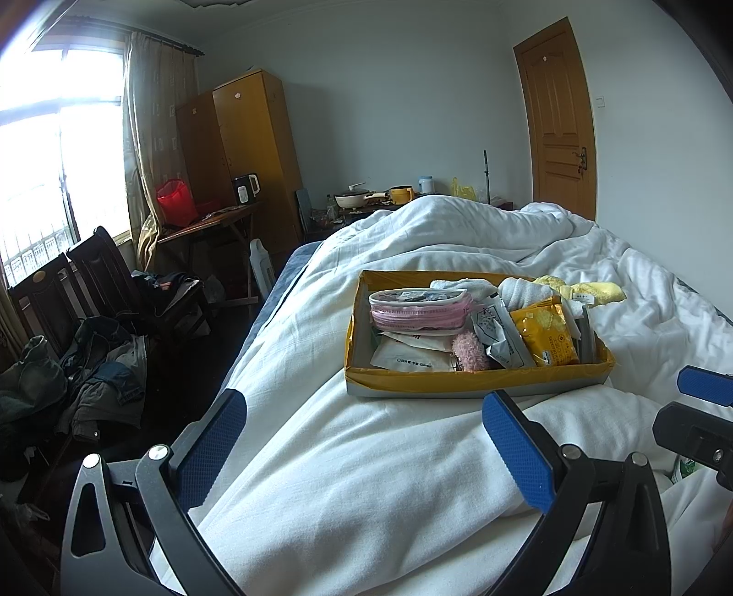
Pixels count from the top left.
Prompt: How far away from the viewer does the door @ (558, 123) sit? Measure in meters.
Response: about 1.563 m

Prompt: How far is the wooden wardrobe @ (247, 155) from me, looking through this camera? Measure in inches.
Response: about 74.0 in

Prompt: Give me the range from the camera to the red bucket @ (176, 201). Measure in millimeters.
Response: about 1481 mm

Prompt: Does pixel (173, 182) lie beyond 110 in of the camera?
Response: no

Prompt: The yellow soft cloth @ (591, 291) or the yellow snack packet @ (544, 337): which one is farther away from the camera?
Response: the yellow soft cloth

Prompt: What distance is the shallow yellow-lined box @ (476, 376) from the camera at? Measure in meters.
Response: about 0.220 m

